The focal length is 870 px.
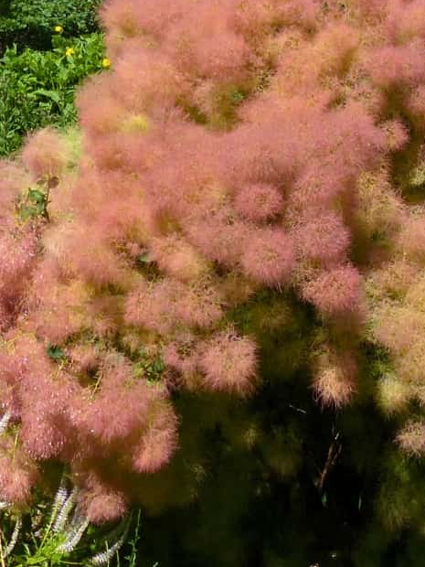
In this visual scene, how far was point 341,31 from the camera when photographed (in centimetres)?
230

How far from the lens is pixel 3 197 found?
2482 mm

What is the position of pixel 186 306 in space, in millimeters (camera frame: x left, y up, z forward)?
(63, -57, 2135)

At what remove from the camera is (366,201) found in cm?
226

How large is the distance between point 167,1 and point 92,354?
109 centimetres

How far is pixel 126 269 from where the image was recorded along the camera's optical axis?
2200 mm

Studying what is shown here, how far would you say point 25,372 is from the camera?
225 centimetres

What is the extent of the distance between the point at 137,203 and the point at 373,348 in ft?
2.46

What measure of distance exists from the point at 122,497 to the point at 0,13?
11.1 metres

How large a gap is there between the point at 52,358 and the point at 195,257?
45 cm

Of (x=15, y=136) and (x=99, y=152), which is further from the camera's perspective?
(x=15, y=136)

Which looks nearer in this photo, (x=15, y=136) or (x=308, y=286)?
(x=308, y=286)

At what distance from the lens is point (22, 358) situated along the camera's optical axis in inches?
88.4

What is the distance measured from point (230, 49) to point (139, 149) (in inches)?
14.2

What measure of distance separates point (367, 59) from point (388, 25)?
16 centimetres

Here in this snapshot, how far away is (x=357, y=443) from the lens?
265 cm

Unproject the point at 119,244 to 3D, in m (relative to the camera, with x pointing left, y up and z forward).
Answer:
(0.24, 0.10, 2.21)

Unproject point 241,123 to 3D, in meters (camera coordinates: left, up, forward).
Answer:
(-0.08, 0.42, 2.27)

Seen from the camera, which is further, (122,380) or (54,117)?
(54,117)

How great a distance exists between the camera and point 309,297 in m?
2.12

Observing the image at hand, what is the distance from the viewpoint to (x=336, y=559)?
2.78m
